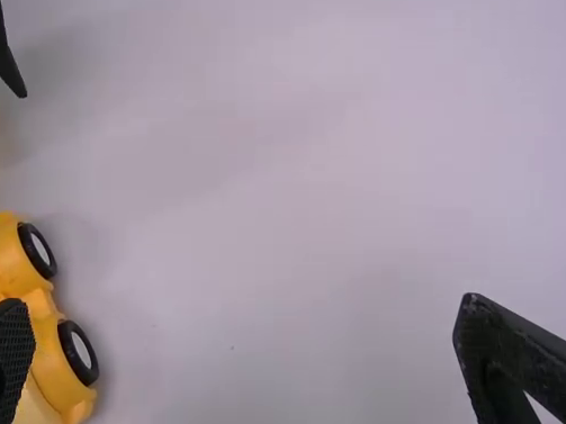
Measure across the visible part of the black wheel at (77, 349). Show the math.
Actual span: about 2.6 cm
Endpoints: (64, 322), (93, 381)
Span in pixels = sqrt((93 - 64)^2 + (381 - 322)^2) = 66 px
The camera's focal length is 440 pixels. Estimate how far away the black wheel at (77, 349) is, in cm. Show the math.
Depth = focal length * actual span / span in pixels = 440 * 2.6 / 66 = 17.3 cm
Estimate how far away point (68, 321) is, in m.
0.18
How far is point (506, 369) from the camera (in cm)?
7.7
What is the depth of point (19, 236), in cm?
18.5
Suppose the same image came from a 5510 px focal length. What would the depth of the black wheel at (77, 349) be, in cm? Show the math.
Depth = focal length * actual span / span in pixels = 5510 * 2.6 / 66 = 217.1 cm
